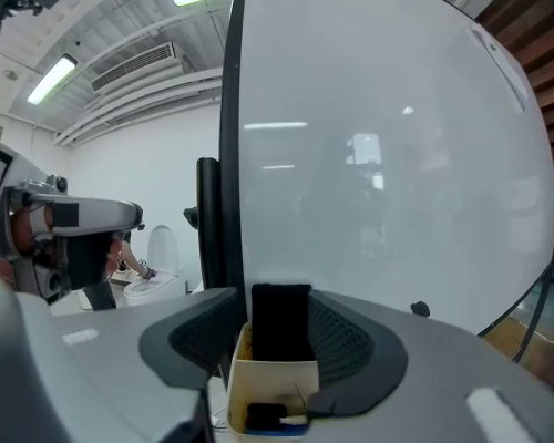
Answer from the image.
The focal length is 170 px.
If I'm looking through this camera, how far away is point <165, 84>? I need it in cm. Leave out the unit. 137.6
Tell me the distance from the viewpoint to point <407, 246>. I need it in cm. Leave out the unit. 16.6
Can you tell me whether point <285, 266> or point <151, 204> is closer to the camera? point <285, 266>
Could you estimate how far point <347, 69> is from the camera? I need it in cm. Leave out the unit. 14.6
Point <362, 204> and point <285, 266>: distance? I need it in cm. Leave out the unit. 10.0
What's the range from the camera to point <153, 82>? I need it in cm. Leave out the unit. 135.6
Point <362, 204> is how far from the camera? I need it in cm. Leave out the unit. 16.0
